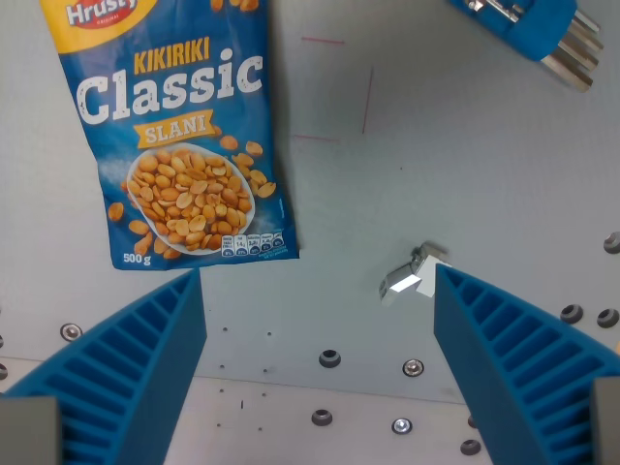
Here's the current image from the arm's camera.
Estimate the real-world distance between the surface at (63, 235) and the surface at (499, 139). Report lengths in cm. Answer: Approximately 38.9 centimeters
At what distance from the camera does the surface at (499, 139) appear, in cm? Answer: Approximately 48.8 centimeters
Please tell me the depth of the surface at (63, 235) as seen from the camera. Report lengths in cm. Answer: Approximately 53.0 centimeters
